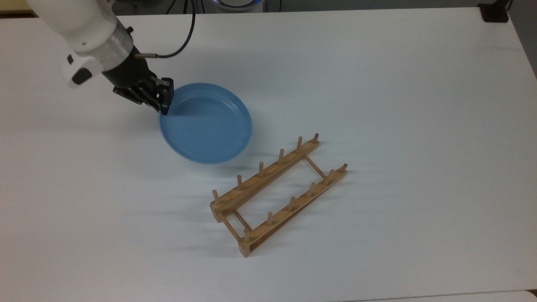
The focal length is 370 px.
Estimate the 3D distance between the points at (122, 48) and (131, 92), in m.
0.12
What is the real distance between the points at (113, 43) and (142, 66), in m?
0.08
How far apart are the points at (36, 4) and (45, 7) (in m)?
0.01
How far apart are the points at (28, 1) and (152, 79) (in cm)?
22.5
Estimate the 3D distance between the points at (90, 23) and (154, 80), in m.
0.16
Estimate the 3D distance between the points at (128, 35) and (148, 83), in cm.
9.7
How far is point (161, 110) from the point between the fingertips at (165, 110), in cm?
2.3
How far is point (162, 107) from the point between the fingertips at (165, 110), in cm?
2.7
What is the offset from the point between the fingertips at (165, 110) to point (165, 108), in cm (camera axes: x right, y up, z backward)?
0.6, 0.3, 2.6
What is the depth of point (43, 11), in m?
0.51
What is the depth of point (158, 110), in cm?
77.8
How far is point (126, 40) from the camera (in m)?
0.61
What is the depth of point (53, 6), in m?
0.51
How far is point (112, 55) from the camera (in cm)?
59.7
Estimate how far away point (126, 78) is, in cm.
64.8
